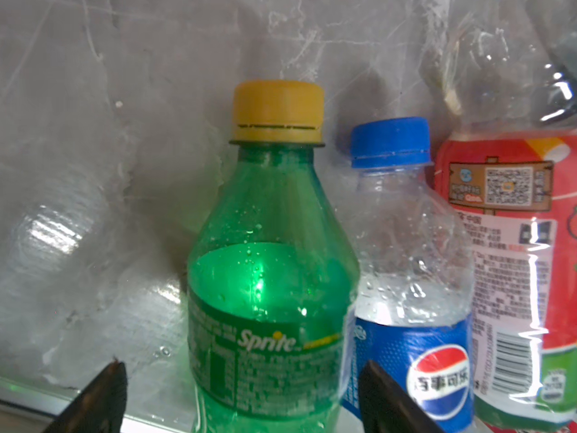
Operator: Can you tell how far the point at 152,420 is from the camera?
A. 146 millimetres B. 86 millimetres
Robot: A
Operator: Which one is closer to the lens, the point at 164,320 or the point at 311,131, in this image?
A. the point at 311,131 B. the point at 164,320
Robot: A
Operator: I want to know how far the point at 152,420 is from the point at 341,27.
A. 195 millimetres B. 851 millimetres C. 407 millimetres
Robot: A
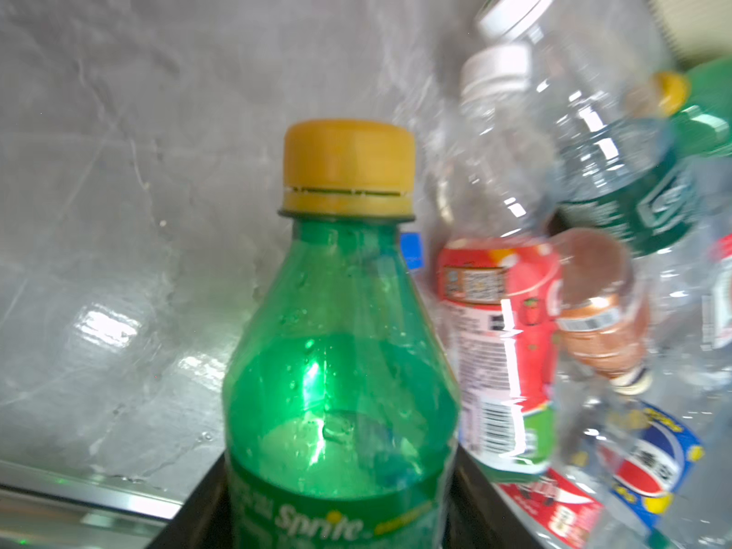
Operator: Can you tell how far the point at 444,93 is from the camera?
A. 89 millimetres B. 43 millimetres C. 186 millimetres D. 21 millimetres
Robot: C
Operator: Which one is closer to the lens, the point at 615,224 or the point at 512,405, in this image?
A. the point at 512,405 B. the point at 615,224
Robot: A
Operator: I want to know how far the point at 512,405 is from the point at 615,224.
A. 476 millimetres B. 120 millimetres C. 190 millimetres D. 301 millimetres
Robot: B
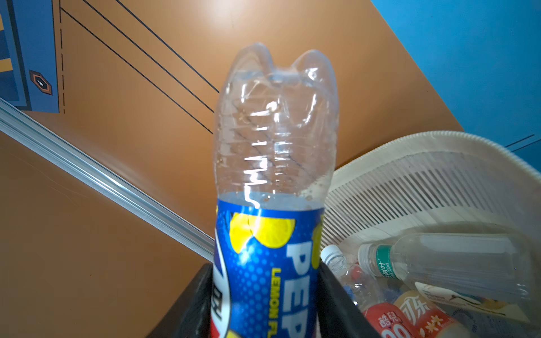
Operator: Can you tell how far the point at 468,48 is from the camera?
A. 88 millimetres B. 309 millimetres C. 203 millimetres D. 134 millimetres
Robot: C
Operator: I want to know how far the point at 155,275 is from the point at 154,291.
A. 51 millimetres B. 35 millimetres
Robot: B
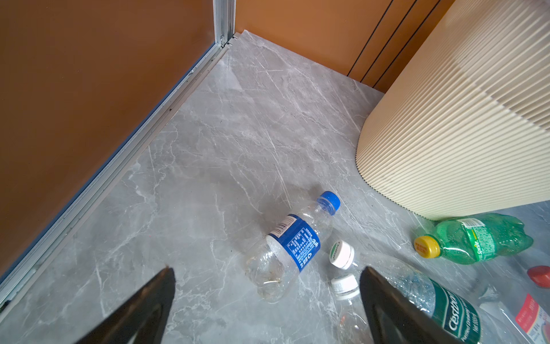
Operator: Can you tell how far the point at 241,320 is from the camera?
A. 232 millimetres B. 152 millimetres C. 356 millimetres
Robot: A
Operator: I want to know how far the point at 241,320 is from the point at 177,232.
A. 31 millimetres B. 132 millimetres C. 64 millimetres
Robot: B
